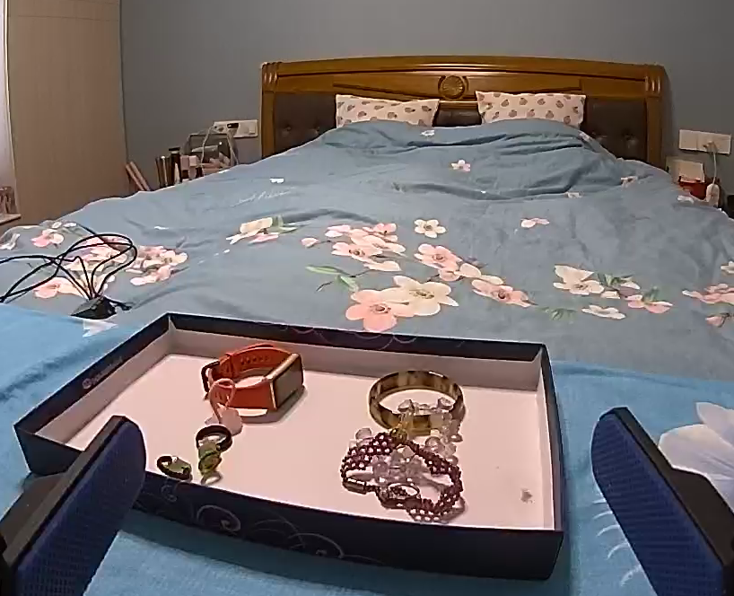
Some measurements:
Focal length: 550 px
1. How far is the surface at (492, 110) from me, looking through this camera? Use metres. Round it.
About 2.06 m.
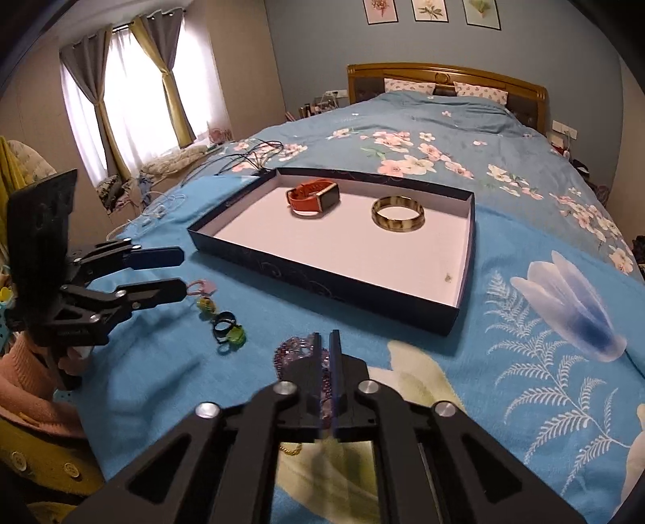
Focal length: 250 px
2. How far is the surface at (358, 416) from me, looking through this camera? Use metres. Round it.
About 0.07 m.
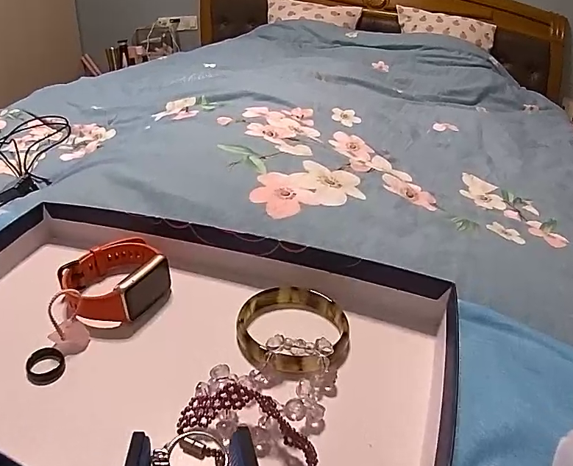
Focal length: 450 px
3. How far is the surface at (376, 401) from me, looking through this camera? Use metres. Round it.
About 0.21 m.
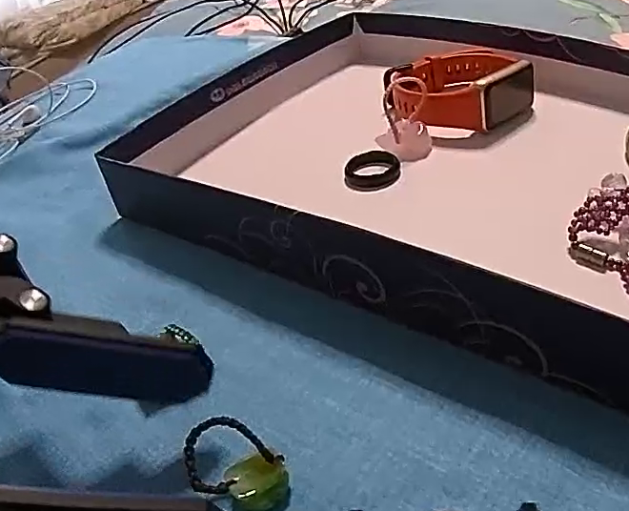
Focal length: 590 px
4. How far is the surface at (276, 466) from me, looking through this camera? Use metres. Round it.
About 0.13 m.
